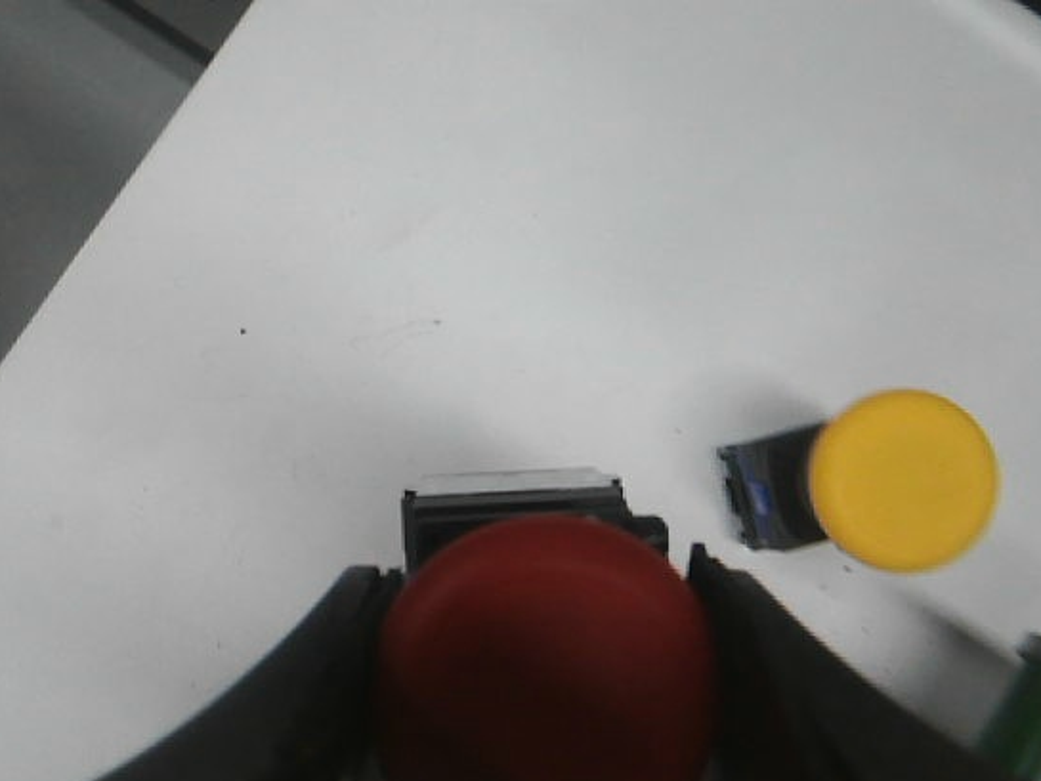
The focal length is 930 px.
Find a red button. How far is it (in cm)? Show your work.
Position in the image: (547, 686)
Opposite edges: (377, 695), (713, 695)
Size in the image = 713 - 377 = 336 px
True size ≈ 3.7 cm
Depth = focal length * true size / size in the image = 930 * 3.7 / 336 = 10.2 cm
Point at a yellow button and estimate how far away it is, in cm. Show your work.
Position in the image: (904, 472)
Opposite edges: (808, 480), (998, 480)
Size in the image = 998 - 808 = 190 px
True size ≈ 3.8 cm
Depth = focal length * true size / size in the image = 930 * 3.8 / 190 = 18.6 cm
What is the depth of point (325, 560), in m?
0.25
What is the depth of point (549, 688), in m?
0.10
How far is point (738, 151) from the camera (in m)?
0.27
